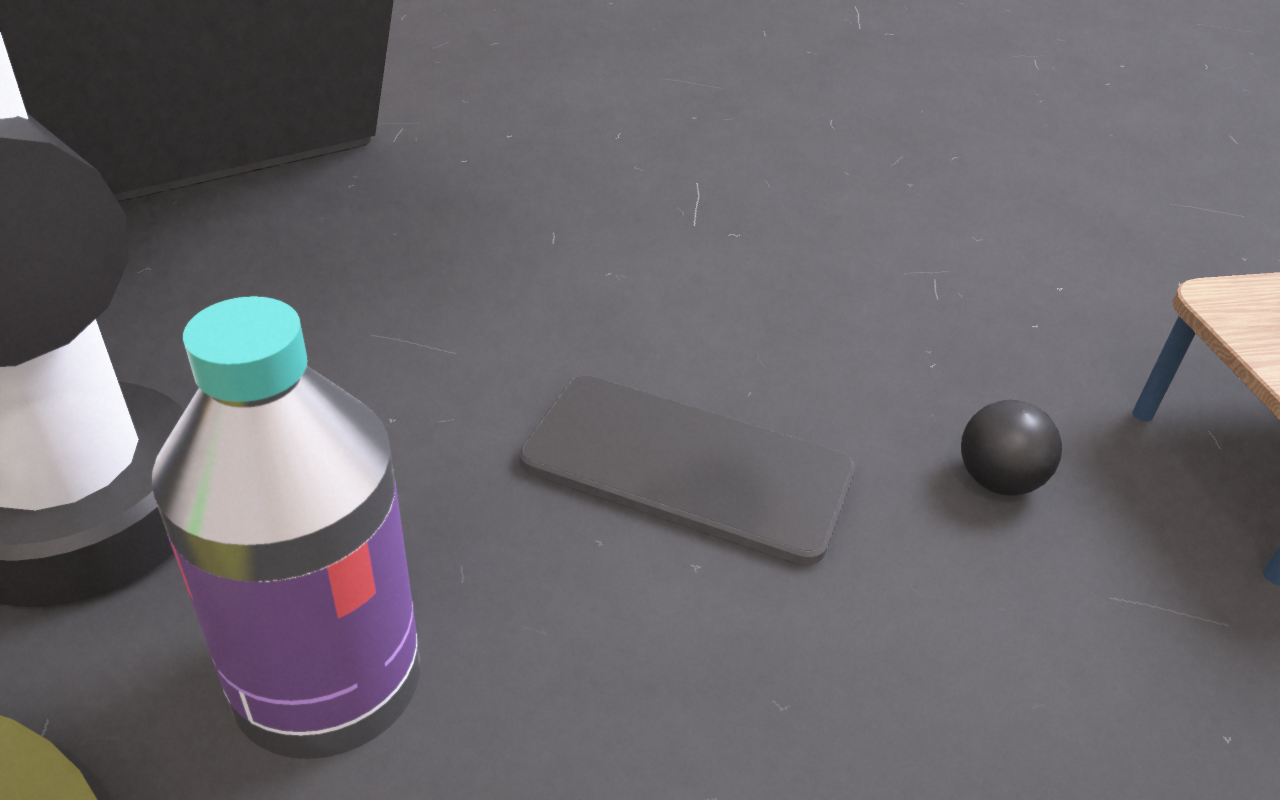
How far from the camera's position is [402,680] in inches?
14.43

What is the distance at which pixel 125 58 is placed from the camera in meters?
0.529

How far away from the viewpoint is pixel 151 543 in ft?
1.334

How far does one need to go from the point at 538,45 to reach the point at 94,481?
1.808 feet

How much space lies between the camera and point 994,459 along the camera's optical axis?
45.2 cm

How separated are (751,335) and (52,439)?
33.0 cm

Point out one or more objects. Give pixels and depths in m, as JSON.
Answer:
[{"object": "bottle", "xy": [288, 537], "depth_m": 0.290}]

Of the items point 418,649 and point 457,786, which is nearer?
point 457,786

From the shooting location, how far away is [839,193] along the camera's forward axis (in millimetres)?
679

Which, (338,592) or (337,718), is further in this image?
(337,718)

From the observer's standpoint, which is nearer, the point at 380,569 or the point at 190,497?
the point at 190,497

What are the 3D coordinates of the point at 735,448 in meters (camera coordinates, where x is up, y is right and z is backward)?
(-0.022, 0.044, -0.478)

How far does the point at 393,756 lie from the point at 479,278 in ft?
0.961

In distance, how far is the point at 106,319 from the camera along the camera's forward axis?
0.538 meters

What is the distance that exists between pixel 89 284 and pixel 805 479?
29.2 cm

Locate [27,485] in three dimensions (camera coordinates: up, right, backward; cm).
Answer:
(-3.1, -22.5, -38.4)

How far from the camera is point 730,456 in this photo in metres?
0.474

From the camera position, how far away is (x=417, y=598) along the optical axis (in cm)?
41.4
